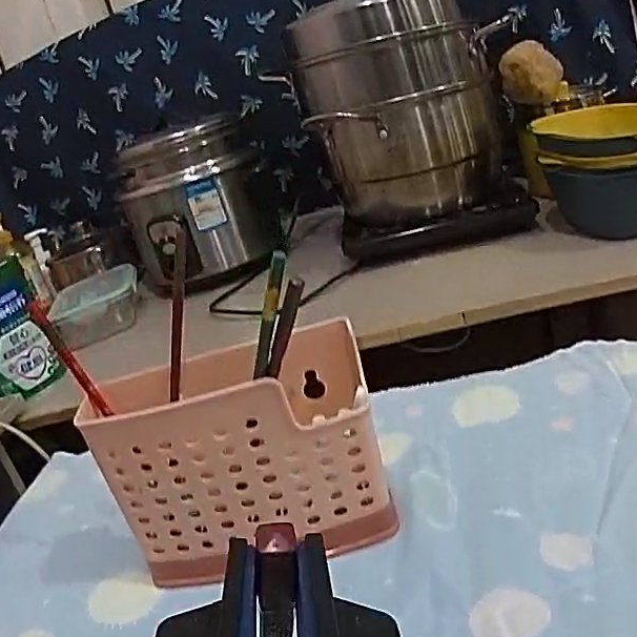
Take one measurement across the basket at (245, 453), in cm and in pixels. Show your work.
Real span ≈ 18.0 cm
Edge pixels: (113, 491), (373, 426)
Span in the image = √((373 − 113)² + (491 − 426)²) = 268 px
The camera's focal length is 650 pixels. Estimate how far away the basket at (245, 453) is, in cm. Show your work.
Distance = focal length × real span / span in the image = 650 × 18.0 / 268 = 43.7 cm
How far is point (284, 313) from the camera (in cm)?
36.4
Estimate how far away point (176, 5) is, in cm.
106.0
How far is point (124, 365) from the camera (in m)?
0.869
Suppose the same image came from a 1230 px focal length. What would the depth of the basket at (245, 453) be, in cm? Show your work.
Distance = focal length × real span / span in the image = 1230 × 18.0 / 268 = 82.6 cm
